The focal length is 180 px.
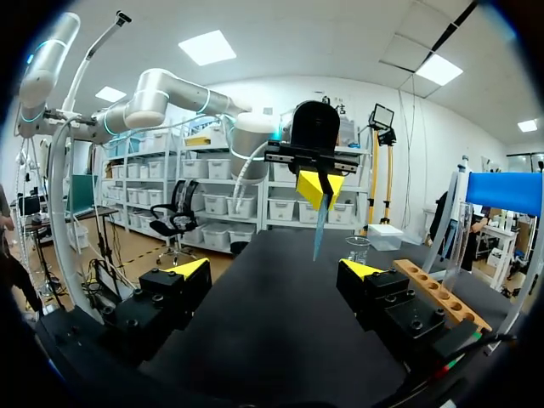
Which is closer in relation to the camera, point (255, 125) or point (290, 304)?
point (290, 304)

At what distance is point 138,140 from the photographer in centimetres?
246.7

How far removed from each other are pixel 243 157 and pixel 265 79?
2.611 m

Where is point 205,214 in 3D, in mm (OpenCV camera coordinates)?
(-850, 191, 2050)

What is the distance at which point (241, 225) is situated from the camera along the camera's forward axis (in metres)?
2.314

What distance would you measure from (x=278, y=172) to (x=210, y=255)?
1349 millimetres

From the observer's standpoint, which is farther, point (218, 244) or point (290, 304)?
point (218, 244)

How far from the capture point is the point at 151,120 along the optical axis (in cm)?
38.8

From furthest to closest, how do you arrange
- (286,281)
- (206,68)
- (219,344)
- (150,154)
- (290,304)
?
(150,154), (206,68), (286,281), (290,304), (219,344)

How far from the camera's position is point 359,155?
2077mm

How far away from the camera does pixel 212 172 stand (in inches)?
79.78

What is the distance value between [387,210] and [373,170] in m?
0.533

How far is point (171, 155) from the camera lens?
2.254m

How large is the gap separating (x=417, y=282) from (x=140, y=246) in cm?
288.8

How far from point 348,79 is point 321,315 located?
297.0cm

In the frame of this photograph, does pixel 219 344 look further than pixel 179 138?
No

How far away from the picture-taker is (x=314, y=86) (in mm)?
2240

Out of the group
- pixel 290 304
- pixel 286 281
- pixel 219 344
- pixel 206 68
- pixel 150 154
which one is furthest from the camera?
pixel 150 154

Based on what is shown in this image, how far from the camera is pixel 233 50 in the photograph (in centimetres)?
163.4

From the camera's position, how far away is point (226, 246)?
209.8 cm

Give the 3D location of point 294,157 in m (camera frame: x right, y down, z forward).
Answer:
(0.025, -0.055, 0.236)

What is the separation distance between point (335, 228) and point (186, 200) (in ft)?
5.412

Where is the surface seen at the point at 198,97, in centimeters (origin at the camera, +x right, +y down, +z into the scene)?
(-25.6, -33.7, 48.6)
